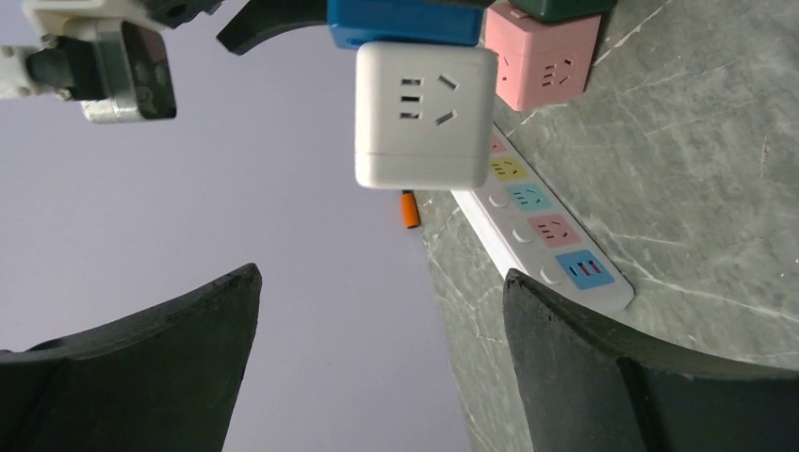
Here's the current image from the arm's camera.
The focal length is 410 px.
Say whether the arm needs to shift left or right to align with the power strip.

right

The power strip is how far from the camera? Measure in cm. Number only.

32.3

